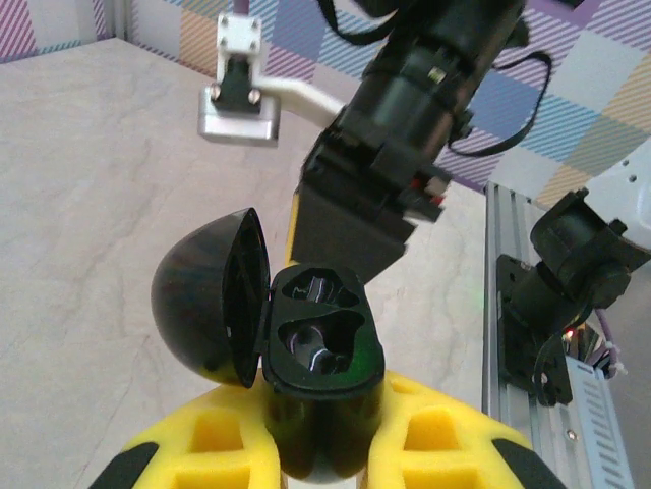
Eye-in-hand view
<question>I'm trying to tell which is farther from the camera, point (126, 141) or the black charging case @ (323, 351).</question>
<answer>point (126, 141)</answer>
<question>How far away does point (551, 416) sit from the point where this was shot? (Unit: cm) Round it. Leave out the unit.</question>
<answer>36</answer>
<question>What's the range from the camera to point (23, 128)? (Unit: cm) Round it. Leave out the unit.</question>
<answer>46</answer>
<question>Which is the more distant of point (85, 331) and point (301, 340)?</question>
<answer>point (85, 331)</answer>
